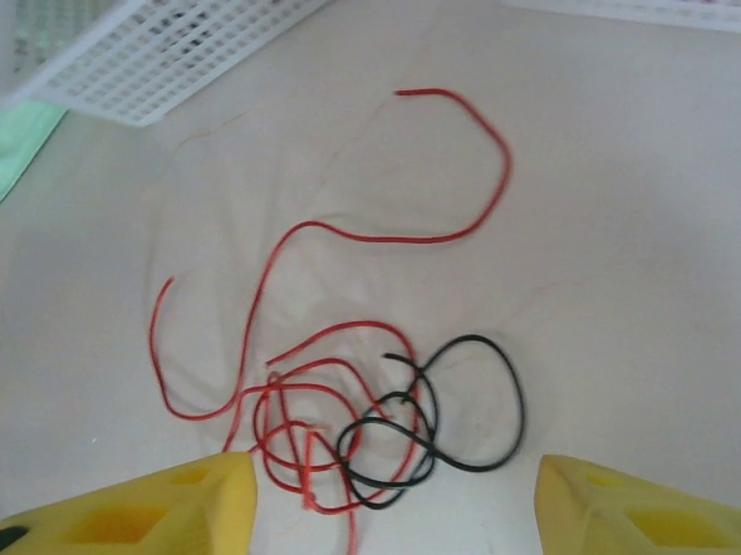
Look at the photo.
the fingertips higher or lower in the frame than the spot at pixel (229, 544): higher
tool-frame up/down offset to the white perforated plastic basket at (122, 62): up by 3 in
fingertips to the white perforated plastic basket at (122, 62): 14 in
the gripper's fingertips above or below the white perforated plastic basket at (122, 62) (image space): below
